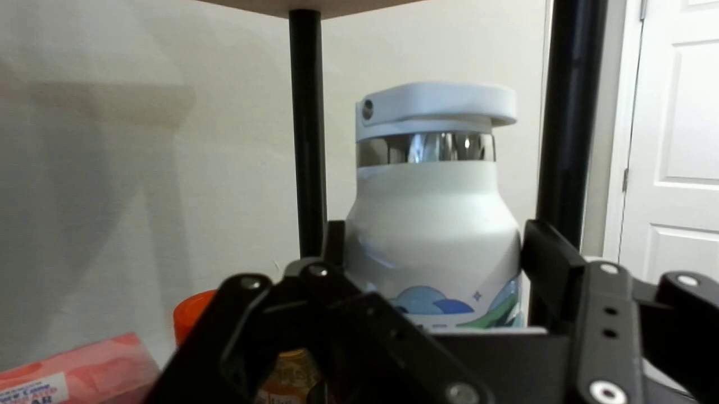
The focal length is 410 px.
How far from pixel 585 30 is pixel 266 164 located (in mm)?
397

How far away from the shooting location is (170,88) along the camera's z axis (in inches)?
17.10

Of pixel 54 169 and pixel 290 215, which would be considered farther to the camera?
pixel 290 215

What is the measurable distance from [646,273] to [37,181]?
2.373m

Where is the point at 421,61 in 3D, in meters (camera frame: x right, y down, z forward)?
(0.114, -0.273, 0.793)

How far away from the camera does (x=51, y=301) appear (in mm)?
371

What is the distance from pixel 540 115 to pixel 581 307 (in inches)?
55.80

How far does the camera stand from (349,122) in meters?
0.656

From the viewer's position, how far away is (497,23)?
3.379ft

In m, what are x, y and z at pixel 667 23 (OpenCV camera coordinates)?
(1.312, -0.772, 1.776)

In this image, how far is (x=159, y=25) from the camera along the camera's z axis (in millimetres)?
419

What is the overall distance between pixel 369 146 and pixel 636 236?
228.6 centimetres

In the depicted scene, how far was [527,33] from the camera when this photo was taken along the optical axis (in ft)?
3.926

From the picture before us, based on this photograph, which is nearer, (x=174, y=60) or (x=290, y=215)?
(x=174, y=60)

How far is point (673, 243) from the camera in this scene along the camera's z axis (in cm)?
191.1

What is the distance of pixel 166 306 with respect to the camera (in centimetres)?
45.4

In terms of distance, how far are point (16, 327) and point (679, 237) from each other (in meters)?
2.334

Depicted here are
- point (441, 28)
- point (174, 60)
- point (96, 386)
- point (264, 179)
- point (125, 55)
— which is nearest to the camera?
point (96, 386)

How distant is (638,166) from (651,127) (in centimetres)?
18.3

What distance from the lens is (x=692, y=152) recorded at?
180.3 centimetres

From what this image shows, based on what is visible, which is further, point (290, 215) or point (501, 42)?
point (501, 42)

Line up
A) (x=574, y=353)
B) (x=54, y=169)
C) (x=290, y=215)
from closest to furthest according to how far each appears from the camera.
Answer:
(x=574, y=353) < (x=54, y=169) < (x=290, y=215)

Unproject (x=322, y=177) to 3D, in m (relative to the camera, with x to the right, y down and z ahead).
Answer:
(-0.039, -0.025, 0.404)
